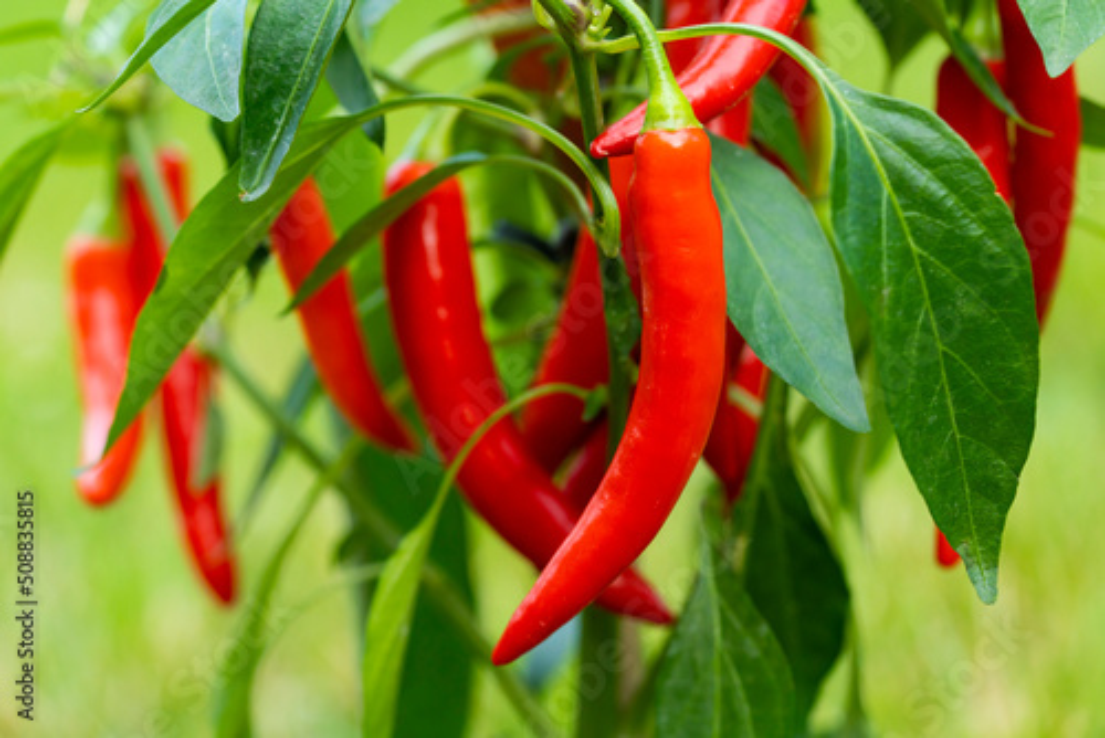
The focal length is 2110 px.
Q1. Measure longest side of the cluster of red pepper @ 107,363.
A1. It measures roughly 114 mm.

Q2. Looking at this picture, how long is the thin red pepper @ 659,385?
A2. I'd put the thin red pepper @ 659,385 at 95 mm.

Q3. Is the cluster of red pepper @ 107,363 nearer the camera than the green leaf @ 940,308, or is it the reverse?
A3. Looks like the green leaf.

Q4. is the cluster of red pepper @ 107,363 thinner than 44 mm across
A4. yes

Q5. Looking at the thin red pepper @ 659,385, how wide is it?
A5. Somewhere near 13 mm.

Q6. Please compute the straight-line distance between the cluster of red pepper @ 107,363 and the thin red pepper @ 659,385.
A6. ~228 mm

